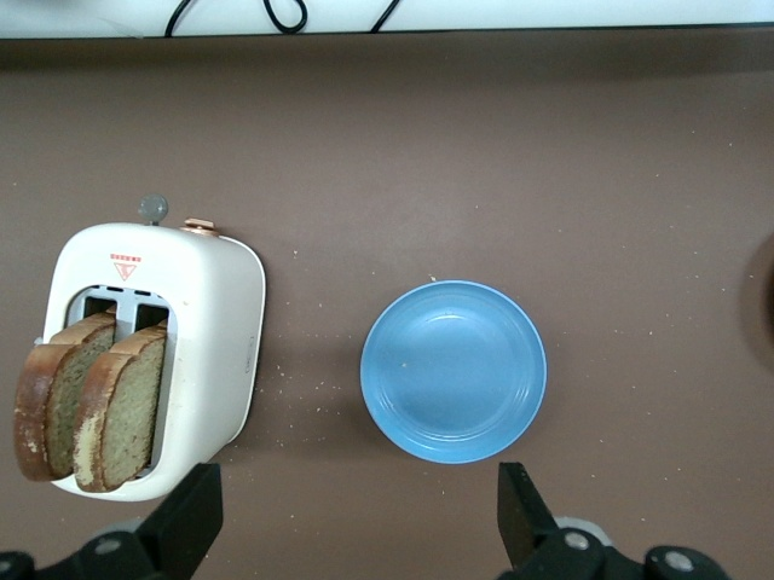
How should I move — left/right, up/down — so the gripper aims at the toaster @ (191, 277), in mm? left: 144 millimetres; up: 59 millimetres
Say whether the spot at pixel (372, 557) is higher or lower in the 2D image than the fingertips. lower
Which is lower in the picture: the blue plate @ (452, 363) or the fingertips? the fingertips
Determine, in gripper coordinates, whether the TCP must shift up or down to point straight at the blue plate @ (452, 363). down
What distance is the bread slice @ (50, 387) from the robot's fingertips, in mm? 247 millimetres
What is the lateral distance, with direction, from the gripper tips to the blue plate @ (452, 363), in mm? right: 78 millimetres
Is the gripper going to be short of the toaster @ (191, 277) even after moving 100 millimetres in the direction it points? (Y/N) Y
